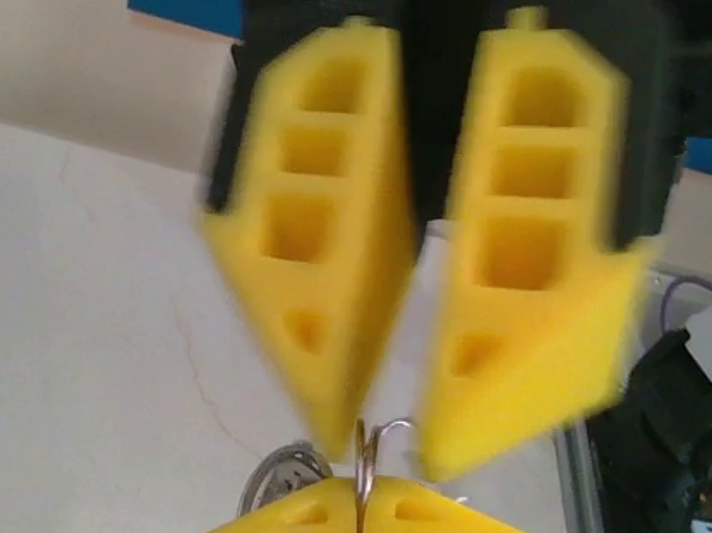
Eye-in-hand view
The depth of pixel (55, 364) is fifty centimetres.
From where the picture was taken, pixel (652, 297) is about seventy-four centimetres away.
The photo places pixel (340, 146) at a depth of ten centimetres.
Between pixel (488, 355) and pixel (119, 47), the one lying at greater depth is pixel (119, 47).
